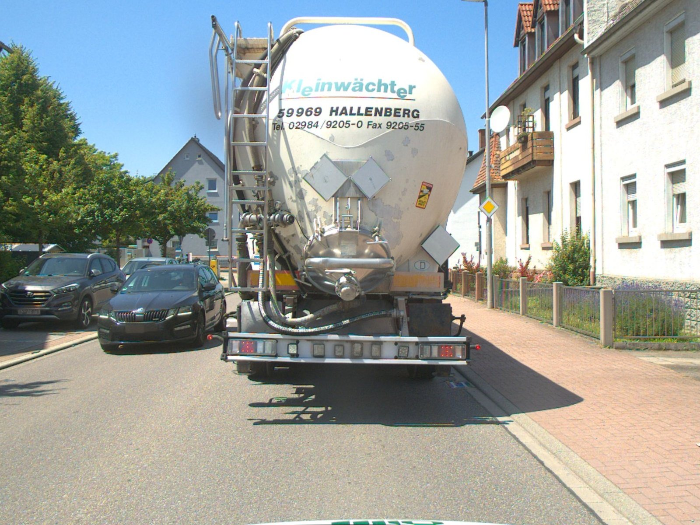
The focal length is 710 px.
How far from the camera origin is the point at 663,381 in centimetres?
843

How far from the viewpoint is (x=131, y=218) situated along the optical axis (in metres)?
26.9

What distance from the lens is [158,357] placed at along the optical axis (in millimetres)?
11326

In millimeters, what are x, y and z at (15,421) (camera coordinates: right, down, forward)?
(-3317, 1503, 7006)

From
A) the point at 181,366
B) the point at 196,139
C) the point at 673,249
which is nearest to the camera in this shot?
the point at 181,366

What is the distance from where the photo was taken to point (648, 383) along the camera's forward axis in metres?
8.33

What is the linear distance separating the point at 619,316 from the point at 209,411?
7493 mm

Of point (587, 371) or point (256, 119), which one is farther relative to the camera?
point (587, 371)

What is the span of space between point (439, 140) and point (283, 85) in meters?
1.57

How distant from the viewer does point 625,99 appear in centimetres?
1795

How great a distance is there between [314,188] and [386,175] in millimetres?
682

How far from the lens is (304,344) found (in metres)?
6.51

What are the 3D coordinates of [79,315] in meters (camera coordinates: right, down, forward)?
(-5.95, 1.11, 15.58)

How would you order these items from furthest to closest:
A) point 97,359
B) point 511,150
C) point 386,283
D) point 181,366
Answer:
1. point 511,150
2. point 97,359
3. point 181,366
4. point 386,283

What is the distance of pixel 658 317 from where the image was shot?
12457mm

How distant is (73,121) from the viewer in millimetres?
48394

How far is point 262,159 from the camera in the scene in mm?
6719

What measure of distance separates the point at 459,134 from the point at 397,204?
93cm

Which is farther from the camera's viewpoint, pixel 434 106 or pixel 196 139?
pixel 196 139

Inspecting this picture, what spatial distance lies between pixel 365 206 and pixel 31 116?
4018 centimetres

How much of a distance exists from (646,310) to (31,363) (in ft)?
34.3

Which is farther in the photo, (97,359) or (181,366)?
(97,359)

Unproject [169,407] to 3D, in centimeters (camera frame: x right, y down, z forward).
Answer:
(-187, 143, 732)
